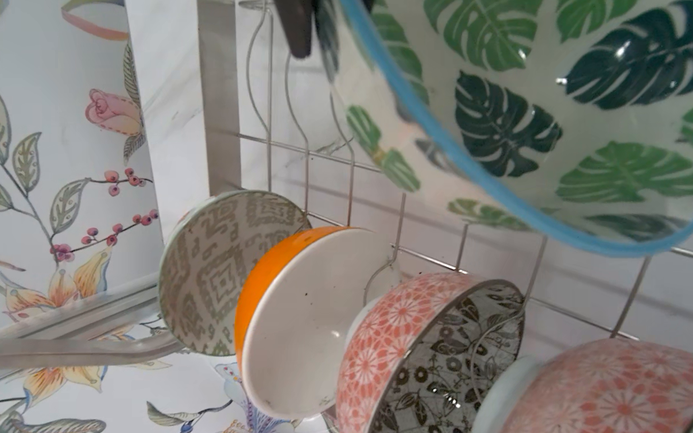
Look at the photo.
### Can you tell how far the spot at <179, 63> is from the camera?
395 millimeters or so.

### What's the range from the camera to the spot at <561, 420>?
127 millimeters from the camera.

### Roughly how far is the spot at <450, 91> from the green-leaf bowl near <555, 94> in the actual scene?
35 millimeters

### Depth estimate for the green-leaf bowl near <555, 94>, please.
It's about 132 millimeters away.

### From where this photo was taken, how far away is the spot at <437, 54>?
The depth is 129 millimeters.

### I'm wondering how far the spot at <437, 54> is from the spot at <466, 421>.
That's roughly 187 millimeters.

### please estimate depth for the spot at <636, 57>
Depth: 120 millimeters.

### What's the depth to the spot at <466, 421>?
Close to 219 millimeters.

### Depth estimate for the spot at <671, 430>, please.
Roughly 111 millimeters.

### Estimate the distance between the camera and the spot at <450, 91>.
That's 128 millimeters.

